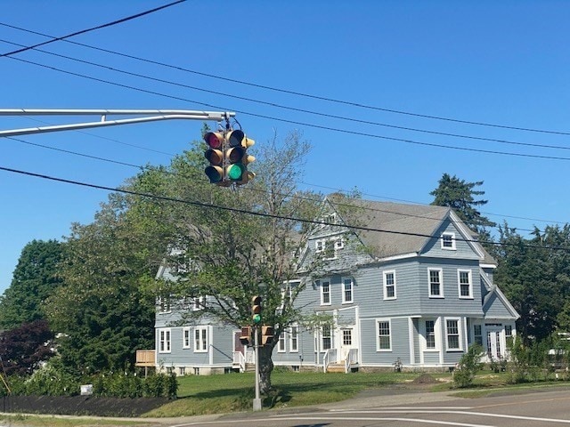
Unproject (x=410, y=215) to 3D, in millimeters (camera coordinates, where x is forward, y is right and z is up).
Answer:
(49531, 8255, -147)

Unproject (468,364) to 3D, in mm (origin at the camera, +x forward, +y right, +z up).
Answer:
(31547, 7727, -6343)

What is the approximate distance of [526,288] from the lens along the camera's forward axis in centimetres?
5922

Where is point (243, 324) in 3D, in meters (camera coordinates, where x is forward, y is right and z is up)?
(29.58, -1.63, -4.37)

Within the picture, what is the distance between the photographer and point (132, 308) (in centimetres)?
5375

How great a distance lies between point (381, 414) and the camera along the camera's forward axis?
22.2m

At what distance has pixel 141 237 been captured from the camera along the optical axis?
30531mm

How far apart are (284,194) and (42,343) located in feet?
130

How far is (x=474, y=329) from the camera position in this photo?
47.5 metres

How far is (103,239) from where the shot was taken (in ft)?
180

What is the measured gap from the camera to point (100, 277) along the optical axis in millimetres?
50719

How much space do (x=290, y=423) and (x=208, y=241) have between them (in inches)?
401

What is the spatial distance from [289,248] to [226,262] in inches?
104

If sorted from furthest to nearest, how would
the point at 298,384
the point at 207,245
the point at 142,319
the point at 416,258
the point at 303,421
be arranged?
the point at 142,319, the point at 416,258, the point at 298,384, the point at 207,245, the point at 303,421

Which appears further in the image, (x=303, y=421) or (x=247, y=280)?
(x=247, y=280)

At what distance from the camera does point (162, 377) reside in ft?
102

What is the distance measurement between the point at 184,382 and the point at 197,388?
6.93m

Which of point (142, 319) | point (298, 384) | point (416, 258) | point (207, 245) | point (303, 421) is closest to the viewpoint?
point (303, 421)

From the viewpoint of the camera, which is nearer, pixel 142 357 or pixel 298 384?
pixel 298 384

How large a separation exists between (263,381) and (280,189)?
774 centimetres

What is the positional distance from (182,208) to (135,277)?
585cm

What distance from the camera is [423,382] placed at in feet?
114

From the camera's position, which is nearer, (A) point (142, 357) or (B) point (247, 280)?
(B) point (247, 280)
